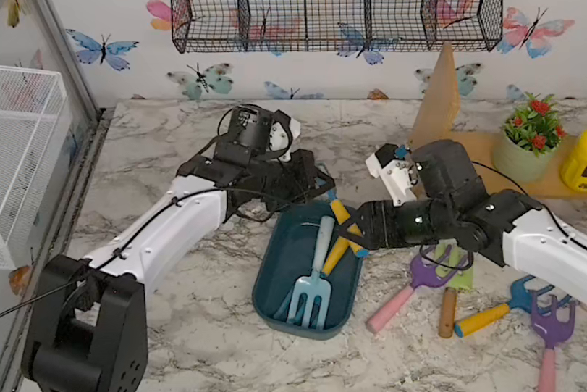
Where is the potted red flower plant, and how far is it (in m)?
(536, 114), 0.901 m
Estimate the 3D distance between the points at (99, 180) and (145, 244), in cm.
65.1
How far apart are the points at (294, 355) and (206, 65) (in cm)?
65.0
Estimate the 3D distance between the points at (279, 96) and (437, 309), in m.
0.602
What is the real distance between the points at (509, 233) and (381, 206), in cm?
18.9
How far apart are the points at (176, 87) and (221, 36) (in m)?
0.282
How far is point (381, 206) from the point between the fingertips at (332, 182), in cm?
15.8
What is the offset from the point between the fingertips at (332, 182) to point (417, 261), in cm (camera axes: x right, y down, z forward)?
15.5, 14.4, 10.3
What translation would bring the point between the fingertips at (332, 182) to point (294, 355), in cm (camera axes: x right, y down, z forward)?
-6.2, 28.1, 1.3
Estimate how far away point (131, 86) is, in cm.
122.6
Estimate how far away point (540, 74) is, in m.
1.182
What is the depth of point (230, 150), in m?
0.709
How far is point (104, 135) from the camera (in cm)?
119.8
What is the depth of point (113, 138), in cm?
119.0
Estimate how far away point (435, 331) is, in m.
0.906
